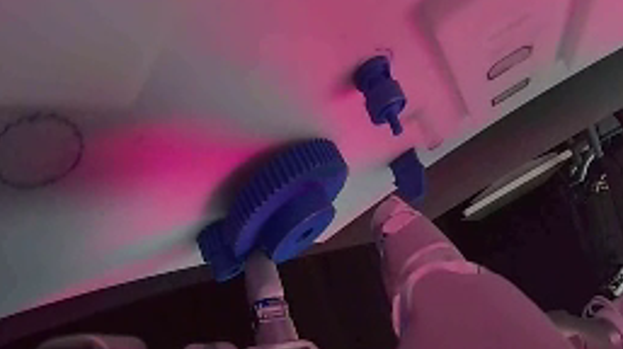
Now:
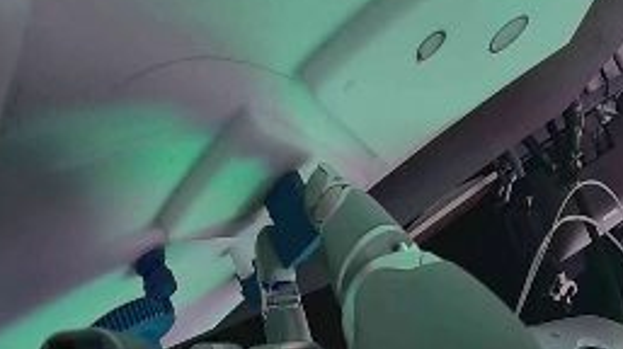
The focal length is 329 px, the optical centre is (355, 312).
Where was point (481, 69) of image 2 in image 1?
out of view
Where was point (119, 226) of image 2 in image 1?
out of view
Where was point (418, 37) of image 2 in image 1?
out of view
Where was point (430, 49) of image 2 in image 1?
out of view
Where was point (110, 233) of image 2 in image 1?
out of view
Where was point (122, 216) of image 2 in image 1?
out of view
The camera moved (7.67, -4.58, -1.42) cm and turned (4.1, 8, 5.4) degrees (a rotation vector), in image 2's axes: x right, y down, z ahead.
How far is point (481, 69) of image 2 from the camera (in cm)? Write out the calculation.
In image 1: out of view, so can't triangulate
Estimated depth ≈ 14.1 cm
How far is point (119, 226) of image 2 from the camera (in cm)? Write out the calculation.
In image 1: out of view, so can't triangulate
Estimated depth ≈ 9.1 cm
